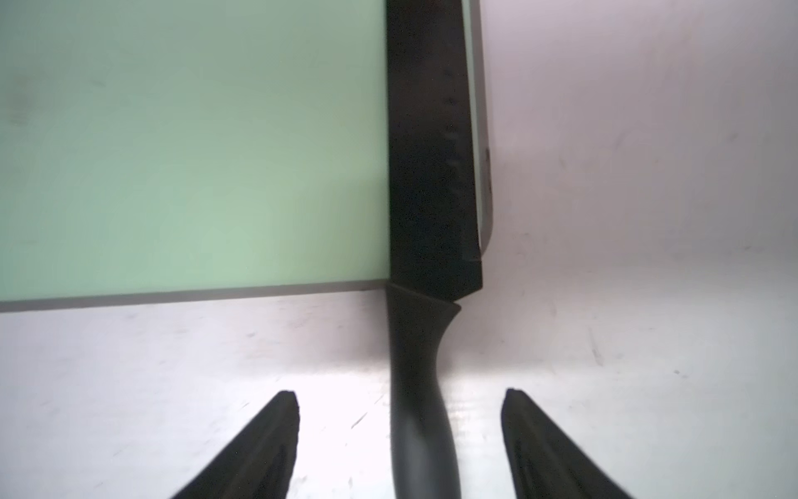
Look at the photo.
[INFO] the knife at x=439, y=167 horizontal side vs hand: Right
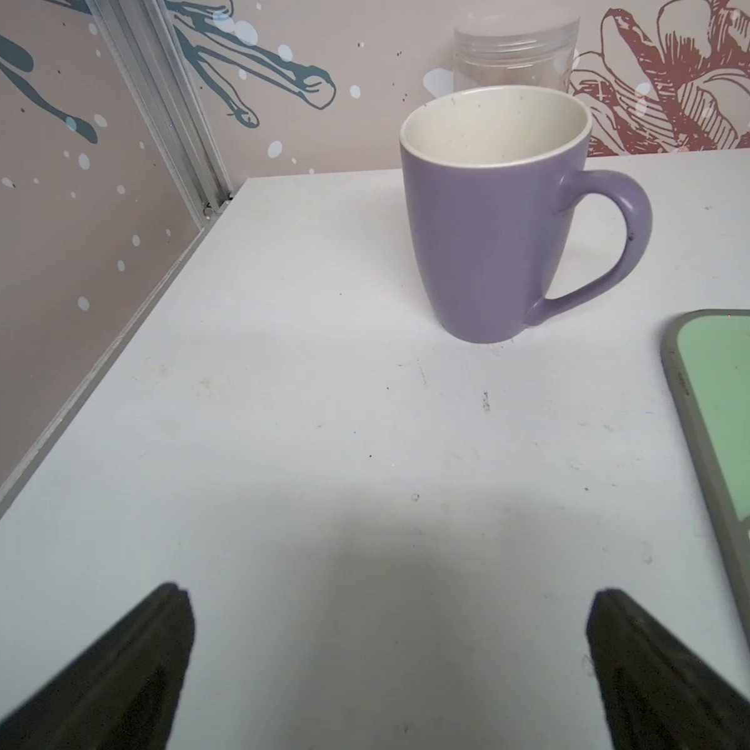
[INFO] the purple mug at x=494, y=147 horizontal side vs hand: Right
